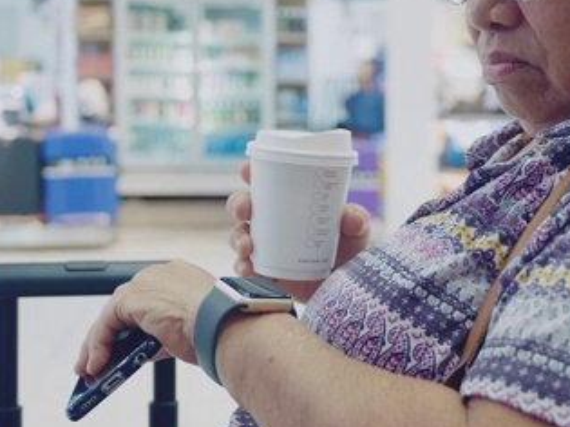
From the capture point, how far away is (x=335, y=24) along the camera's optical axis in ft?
38.4

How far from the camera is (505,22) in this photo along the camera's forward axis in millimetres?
939

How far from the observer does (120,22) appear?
997 centimetres

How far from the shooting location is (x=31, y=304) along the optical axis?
17.2ft

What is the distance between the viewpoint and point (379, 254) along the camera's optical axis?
954 mm

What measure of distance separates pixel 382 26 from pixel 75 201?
25.1 feet

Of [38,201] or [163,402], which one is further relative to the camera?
[38,201]

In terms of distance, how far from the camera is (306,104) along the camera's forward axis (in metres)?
10.3

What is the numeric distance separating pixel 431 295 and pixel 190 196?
9138mm

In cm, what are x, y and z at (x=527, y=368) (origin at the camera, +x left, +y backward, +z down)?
(-17, -66, 11)

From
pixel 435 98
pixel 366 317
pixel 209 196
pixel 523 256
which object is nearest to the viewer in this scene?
pixel 523 256

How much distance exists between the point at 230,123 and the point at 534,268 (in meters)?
9.56

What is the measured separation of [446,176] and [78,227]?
3.27 meters

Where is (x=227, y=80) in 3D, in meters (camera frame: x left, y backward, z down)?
(0.64, -10.18, -1.47)

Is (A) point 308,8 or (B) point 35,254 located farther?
(A) point 308,8

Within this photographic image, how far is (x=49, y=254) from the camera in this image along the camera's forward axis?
793cm

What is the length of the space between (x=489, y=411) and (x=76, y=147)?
7.64 m

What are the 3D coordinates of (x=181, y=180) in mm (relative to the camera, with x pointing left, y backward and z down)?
(1090, -9839, -358)

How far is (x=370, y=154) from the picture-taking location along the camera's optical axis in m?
8.57

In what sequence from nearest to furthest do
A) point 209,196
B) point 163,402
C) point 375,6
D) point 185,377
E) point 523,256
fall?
point 523,256 < point 163,402 < point 185,377 < point 209,196 < point 375,6

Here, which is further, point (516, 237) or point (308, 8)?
point (308, 8)

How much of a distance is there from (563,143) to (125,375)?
526 mm

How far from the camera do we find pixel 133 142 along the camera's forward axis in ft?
33.2
